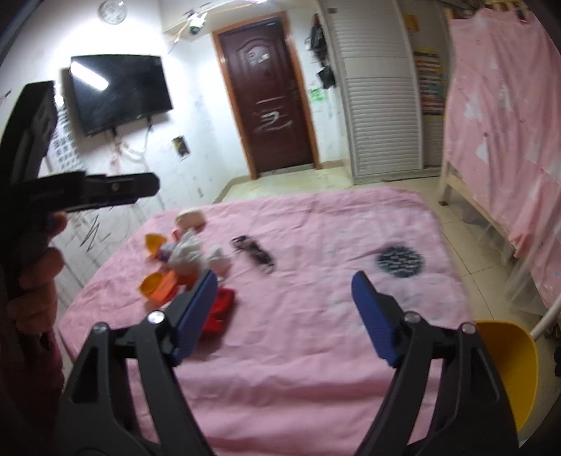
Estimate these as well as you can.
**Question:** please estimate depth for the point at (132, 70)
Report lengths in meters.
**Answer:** 0.953

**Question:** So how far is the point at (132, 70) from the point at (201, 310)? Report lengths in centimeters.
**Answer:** 176.1

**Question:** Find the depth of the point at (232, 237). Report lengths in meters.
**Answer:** 0.318

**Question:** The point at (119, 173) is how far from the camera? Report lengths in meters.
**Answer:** 1.047

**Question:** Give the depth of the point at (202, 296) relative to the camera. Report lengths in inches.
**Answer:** 3.6

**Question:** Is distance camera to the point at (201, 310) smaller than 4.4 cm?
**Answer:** no

